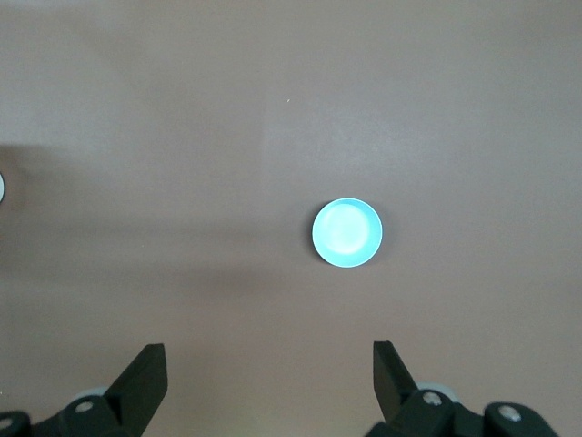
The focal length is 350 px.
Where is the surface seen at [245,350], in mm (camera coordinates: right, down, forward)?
(-93, 252, 677)

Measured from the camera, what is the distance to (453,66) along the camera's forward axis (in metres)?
0.607

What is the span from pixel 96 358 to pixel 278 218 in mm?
454

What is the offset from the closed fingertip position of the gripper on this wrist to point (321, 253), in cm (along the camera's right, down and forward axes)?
(6.0, -0.1, 45.8)

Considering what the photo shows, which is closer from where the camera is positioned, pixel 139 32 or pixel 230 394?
pixel 139 32

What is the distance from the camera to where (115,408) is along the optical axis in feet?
0.369

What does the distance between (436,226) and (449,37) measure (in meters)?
0.328

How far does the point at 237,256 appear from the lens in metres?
0.655

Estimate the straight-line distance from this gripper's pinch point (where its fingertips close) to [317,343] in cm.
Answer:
54.1

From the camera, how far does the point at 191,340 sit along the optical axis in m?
0.676

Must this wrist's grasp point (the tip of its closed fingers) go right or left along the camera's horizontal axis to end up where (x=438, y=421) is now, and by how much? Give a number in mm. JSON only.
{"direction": "right", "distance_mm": 50}

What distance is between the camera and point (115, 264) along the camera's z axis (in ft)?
2.170

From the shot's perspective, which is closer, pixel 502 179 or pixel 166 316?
pixel 502 179

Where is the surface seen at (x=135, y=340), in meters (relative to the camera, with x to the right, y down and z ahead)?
(-0.305, 0.233, 0.679)

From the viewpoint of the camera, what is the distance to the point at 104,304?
2.202 ft

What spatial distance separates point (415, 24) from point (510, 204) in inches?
14.20

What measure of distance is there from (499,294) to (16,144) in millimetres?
934

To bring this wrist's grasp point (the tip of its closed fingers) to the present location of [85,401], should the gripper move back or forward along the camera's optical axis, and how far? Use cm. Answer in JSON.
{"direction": "back", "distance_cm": 5.9}

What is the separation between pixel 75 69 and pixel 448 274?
2.524ft

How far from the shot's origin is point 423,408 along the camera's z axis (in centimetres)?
10.0

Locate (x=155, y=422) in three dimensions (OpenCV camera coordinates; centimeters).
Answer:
(-27.7, 40.6, 69.8)

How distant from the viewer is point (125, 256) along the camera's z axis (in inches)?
25.95

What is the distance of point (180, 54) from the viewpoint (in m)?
0.613

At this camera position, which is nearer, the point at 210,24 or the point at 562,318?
the point at 210,24

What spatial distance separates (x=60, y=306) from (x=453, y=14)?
894mm
